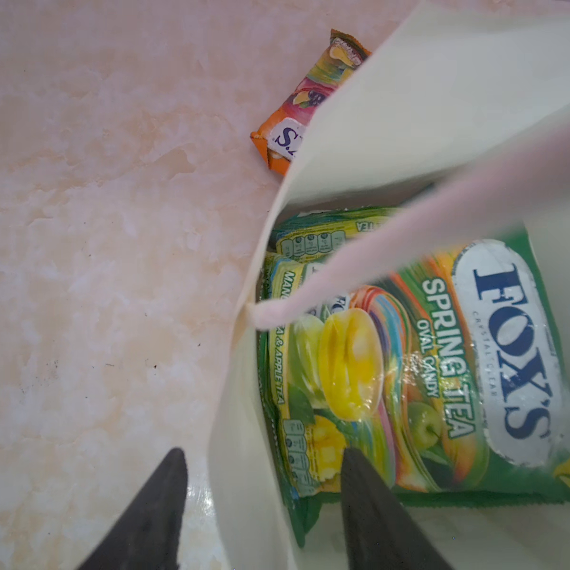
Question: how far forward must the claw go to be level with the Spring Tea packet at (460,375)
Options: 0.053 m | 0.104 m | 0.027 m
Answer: 0.053 m

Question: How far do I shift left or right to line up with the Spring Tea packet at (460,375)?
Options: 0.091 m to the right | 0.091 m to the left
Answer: 0.091 m to the right

